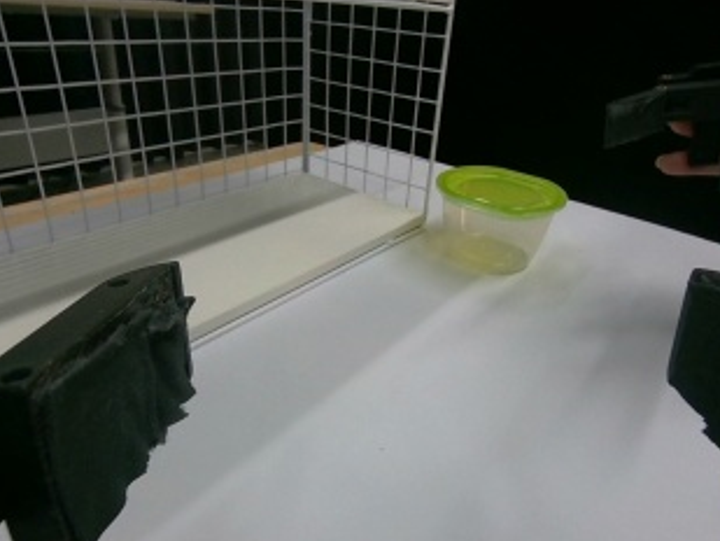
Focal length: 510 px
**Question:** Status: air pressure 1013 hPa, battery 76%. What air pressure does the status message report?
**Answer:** The reported air pressure is 1013 hPa.

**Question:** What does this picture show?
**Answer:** A tabletop scene with a lidded plastic container beside a wire rack, seen from between two dark gripper fingers.

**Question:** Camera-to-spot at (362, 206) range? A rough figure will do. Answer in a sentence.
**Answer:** The spot at (362, 206) sits 47 cm from the camera.

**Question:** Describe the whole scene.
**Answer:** A clear plastic container with a green lid sits on a white table, next to a white wire grid rack with a pale board at its base. Dark gripper fingers show at the left and right edges, and part of a hand is visible near a dark object at the upper right. The background is mostly dark.

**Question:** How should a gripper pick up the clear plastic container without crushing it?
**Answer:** Grip the sides gently.

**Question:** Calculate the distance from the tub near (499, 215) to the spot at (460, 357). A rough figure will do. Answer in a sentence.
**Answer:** The distance of the tub near (499, 215) from the spot at (460, 357) is about 12 cm.

